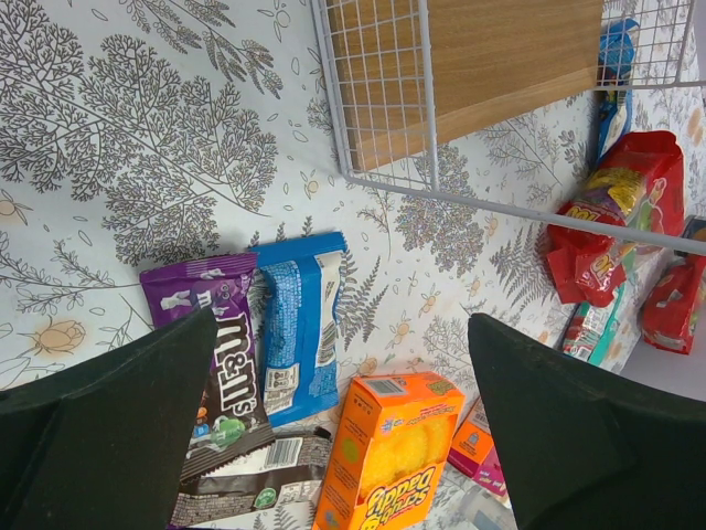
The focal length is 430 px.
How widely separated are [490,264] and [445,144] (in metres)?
0.14

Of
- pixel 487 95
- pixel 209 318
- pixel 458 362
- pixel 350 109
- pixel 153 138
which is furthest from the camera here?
pixel 458 362

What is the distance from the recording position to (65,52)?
183 millimetres

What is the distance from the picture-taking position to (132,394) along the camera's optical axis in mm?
93

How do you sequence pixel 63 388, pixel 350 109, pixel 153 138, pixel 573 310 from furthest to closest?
pixel 573 310 > pixel 350 109 > pixel 153 138 > pixel 63 388

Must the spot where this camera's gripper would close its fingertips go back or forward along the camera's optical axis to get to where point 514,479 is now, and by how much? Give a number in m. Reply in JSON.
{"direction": "back", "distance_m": 0.041}

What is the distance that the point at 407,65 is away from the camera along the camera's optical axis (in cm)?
27.3

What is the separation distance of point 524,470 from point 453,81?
0.27 metres

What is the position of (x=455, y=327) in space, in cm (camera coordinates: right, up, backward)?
(10.6, -5.6, -41.3)

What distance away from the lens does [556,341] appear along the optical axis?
559 mm

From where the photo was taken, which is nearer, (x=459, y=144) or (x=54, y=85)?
(x=54, y=85)

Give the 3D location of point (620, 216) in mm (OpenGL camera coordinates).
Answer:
(273, 51, -423)

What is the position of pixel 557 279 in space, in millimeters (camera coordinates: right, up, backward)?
(238, -12, -480)

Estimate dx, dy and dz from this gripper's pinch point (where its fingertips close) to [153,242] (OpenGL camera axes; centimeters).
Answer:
(-9.9, 3.2, -7.8)

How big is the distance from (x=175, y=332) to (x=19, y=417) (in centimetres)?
5.7

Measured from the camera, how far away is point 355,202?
0.30 metres

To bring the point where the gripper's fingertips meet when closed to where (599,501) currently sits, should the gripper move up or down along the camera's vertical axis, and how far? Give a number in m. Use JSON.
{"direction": "down", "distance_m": 0.022}

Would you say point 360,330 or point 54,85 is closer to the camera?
point 54,85

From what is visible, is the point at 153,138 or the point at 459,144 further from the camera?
the point at 459,144

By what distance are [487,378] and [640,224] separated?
0.43 m

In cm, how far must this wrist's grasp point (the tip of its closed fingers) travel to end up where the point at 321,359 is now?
15.8

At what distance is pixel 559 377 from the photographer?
0.09 meters

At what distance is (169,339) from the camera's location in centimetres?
11.3

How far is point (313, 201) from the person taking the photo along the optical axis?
0.913 ft

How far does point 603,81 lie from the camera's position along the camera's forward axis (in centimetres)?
40.5

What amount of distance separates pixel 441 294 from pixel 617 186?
0.22 metres

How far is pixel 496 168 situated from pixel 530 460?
32.3 cm
